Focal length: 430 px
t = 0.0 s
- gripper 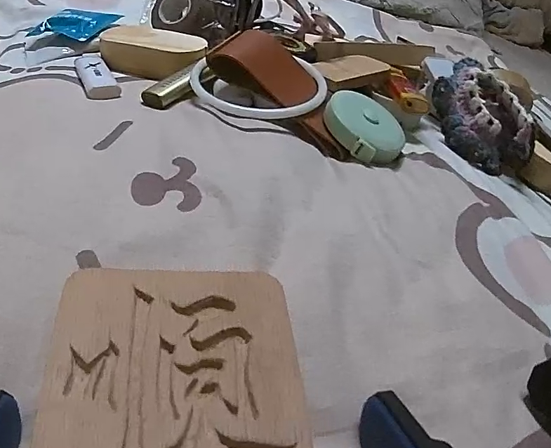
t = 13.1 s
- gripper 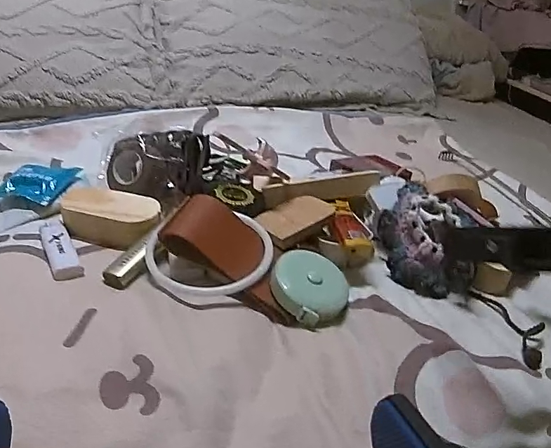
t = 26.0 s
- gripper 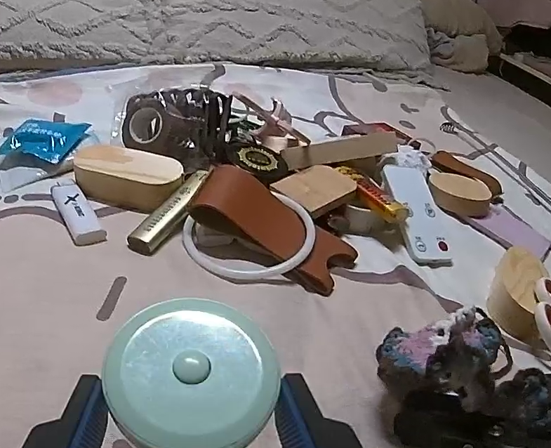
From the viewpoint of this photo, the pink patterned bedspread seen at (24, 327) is 179 mm away.
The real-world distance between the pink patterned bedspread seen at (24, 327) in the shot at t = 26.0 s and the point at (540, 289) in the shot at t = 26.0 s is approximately 313 mm.
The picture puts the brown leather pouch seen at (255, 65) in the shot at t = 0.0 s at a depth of 240 mm.
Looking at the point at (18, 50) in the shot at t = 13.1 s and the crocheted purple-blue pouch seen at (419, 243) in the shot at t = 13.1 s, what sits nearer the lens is the crocheted purple-blue pouch seen at (419, 243) in the shot at t = 13.1 s.
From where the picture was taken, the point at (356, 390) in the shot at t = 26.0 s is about 193 mm away.
